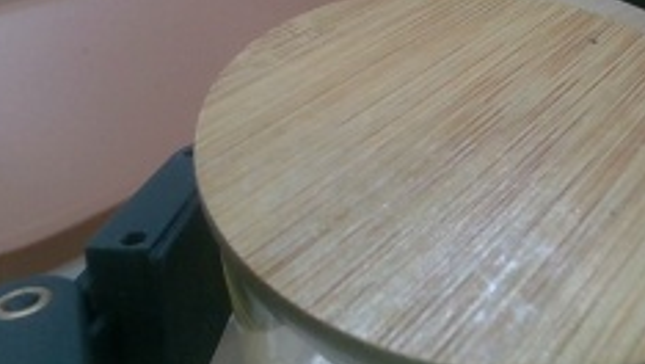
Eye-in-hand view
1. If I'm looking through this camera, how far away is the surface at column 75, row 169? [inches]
8 in
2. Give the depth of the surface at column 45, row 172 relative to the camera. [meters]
0.20 m
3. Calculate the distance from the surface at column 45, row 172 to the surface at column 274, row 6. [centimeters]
13 cm
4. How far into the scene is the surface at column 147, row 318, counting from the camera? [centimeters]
7 cm
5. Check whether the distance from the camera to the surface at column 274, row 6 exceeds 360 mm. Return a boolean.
False
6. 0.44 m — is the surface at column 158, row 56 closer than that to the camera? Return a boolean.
True
